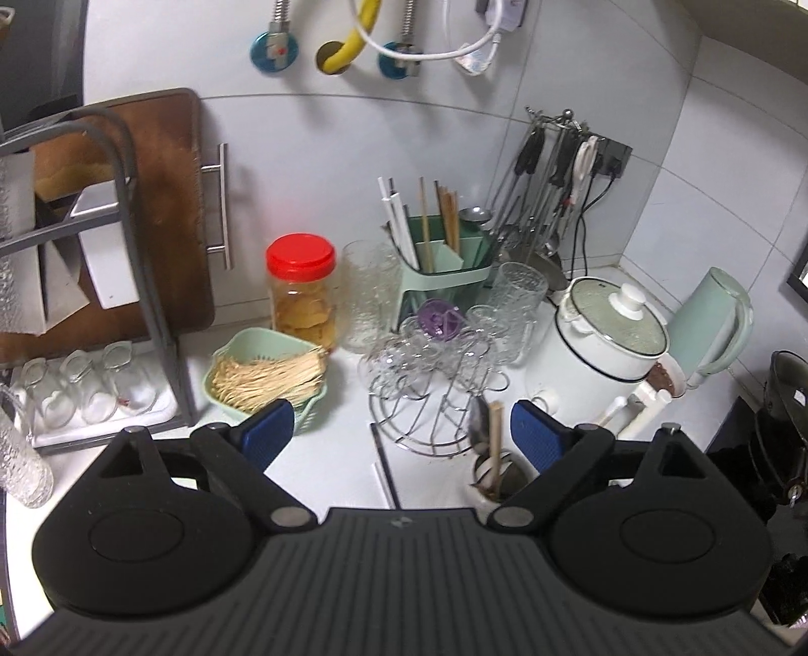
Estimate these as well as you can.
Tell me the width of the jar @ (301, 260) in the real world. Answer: 8.2 cm.
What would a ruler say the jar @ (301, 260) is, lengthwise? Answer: 14.1 cm.
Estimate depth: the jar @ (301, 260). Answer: 44.9 cm.
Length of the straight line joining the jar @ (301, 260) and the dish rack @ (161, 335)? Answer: 19.3 cm.
